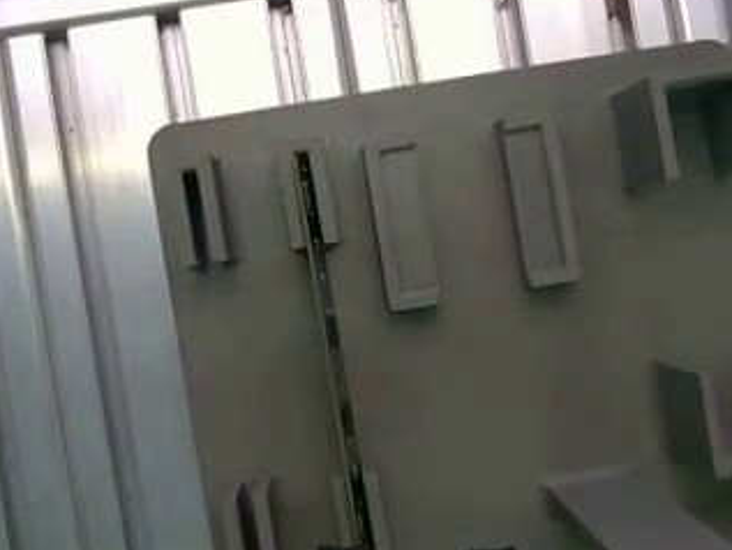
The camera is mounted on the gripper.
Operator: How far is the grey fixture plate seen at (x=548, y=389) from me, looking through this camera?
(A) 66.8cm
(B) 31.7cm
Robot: B
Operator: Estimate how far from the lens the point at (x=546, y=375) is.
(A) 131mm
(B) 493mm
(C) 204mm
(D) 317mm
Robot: D
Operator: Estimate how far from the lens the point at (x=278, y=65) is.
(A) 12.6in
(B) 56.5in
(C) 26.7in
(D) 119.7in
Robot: A
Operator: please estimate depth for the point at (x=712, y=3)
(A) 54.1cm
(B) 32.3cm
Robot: B
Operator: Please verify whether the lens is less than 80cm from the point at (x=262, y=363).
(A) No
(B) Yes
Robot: B
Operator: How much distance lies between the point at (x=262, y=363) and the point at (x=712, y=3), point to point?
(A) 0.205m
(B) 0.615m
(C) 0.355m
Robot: A
